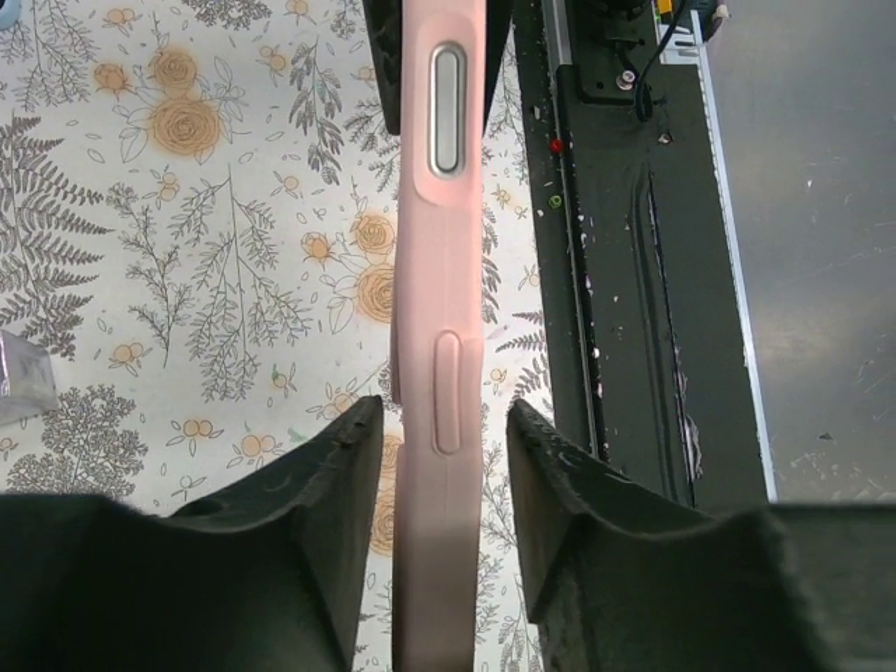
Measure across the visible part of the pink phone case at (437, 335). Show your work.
True size ≈ 1.3 cm
Opposite edges: (392, 335), (482, 336)
Apparent size = √((482 - 392)² + (336 - 335)²) = 90 px
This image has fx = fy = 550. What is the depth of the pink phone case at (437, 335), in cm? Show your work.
Depth = focal length × true size / apparent size = 550 × 1.3 / 90 = 7.9 cm
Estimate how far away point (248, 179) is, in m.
0.358
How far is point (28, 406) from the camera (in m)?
0.293
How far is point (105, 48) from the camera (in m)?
0.355
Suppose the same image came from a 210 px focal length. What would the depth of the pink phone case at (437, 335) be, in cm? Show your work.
Depth = focal length × true size / apparent size = 210 × 1.3 / 90 = 3.0 cm
